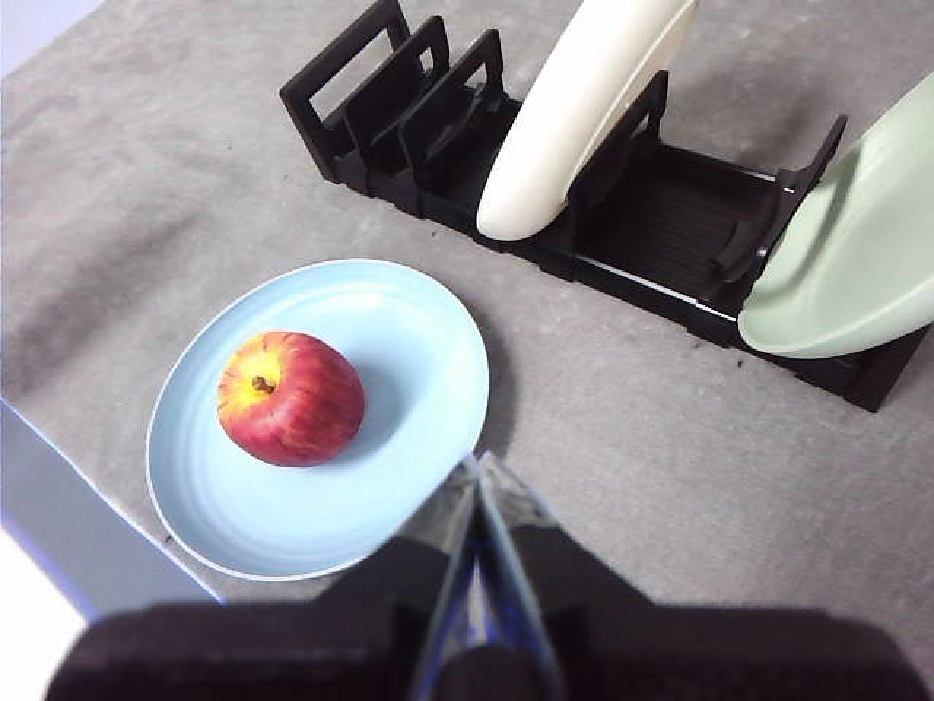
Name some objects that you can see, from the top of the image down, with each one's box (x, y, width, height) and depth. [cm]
1. black dish rack: [280, 0, 648, 412]; 41.0 cm
2. white plate: [477, 0, 221, 241]; 26.5 cm
3. light green plate: [738, 73, 196, 285]; 33.5 cm
4. light blue plate: [147, 260, 342, 320]; 39.7 cm
5. red apple: [217, 332, 148, 134]; 32.8 cm

